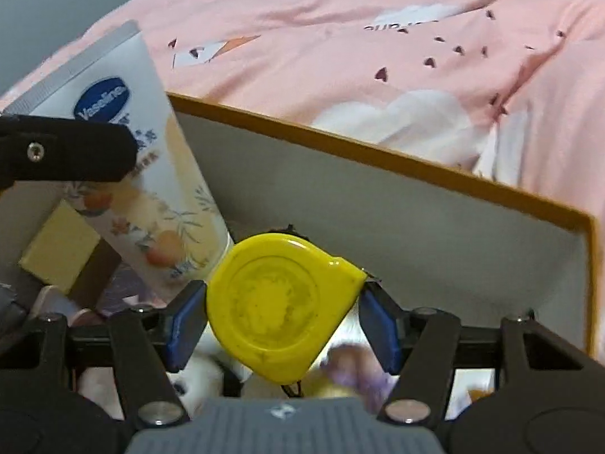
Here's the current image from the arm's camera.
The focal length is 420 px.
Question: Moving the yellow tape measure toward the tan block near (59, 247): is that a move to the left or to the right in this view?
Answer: left

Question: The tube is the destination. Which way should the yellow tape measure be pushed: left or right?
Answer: left

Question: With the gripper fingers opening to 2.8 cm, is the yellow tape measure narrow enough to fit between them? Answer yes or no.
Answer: No.

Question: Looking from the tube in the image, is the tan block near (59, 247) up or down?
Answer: down

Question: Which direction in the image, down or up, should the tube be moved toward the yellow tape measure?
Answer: down

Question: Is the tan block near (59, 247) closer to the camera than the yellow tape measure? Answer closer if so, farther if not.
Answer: farther

